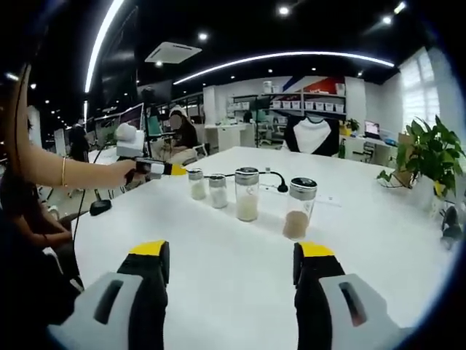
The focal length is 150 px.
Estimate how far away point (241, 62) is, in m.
3.38
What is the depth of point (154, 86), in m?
1.60
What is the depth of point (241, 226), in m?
0.35
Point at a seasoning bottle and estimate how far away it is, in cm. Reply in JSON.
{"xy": [246, 176], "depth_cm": 32.7}
